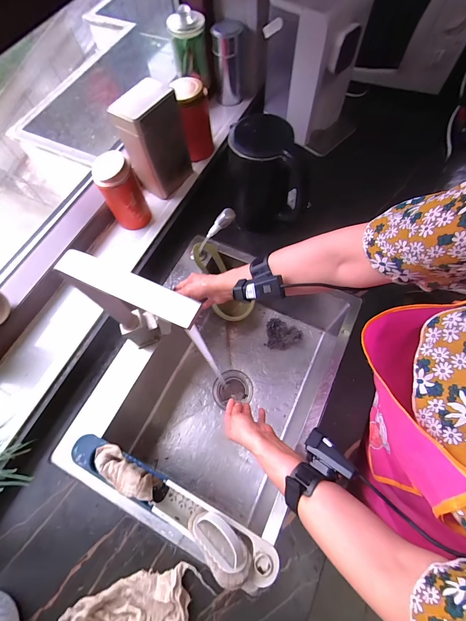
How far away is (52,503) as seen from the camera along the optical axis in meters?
0.537

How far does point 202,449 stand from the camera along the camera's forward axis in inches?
29.01

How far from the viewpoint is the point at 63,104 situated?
0.616m

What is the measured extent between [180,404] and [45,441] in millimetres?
312

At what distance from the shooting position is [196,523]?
0.507m

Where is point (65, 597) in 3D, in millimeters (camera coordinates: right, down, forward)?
(-277, 477, 474)

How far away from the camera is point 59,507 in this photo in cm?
52.4

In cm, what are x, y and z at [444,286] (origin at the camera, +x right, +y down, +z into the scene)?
(25.7, -2.9, 34.6)

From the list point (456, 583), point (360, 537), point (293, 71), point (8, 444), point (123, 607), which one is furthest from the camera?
point (293, 71)

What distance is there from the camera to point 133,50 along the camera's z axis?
70.2 centimetres

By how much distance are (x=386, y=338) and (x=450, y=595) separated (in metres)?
0.329

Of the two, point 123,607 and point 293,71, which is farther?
point 293,71

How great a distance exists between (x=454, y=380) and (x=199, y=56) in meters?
0.939

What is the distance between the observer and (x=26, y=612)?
1.595 ft

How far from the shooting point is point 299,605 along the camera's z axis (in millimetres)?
461

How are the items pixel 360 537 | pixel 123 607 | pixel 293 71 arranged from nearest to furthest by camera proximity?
pixel 360 537, pixel 123 607, pixel 293 71

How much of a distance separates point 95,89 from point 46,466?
0.829 metres

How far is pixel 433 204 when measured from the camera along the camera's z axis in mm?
282

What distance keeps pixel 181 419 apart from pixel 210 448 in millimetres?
107

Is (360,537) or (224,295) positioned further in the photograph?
(224,295)

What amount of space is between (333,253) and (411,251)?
0.342ft

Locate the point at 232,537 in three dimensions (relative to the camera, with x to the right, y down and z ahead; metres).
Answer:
(-0.001, 0.386, 0.486)

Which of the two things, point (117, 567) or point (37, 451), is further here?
point (37, 451)
